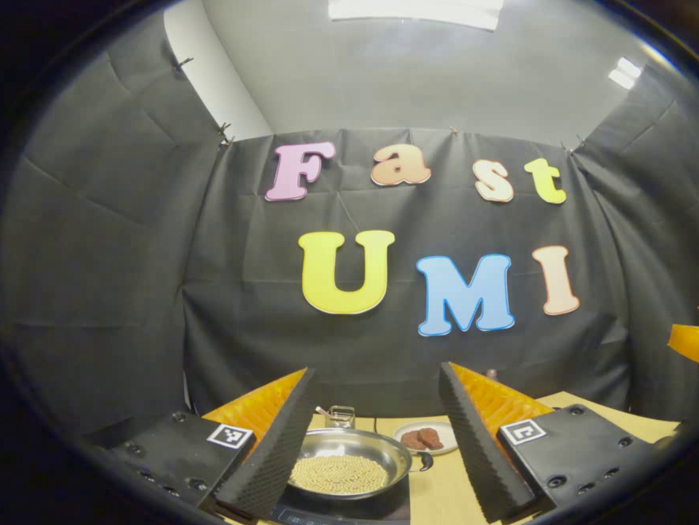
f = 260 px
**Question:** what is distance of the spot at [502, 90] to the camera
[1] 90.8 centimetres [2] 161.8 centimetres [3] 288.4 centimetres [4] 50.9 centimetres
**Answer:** [2] 161.8 centimetres

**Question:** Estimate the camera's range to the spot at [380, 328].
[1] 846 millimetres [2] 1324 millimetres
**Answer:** [1] 846 millimetres

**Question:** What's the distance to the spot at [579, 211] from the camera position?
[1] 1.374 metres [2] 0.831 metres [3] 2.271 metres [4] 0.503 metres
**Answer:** [2] 0.831 metres

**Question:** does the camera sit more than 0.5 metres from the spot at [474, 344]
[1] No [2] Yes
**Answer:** [2] Yes

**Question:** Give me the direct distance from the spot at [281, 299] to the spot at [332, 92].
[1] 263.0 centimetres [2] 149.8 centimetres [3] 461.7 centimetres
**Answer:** [1] 263.0 centimetres

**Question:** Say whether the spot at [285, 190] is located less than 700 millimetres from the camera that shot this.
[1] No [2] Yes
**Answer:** [1] No

